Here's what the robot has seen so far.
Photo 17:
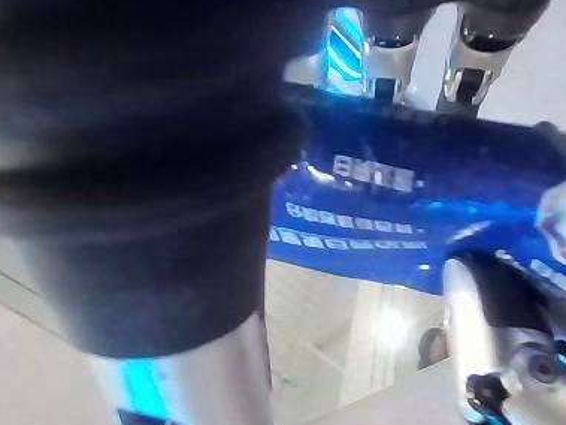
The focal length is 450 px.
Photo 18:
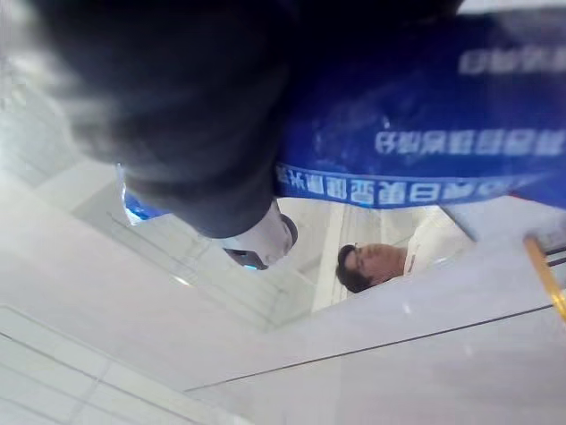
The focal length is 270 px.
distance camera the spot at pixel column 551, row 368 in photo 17 4.3 in.
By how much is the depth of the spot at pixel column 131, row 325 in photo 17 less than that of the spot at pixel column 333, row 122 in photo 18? 1.4 in.
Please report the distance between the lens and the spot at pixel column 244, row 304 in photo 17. 2.8 in.
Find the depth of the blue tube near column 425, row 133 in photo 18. 3.6 in.
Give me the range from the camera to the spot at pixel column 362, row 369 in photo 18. 30.1 in.
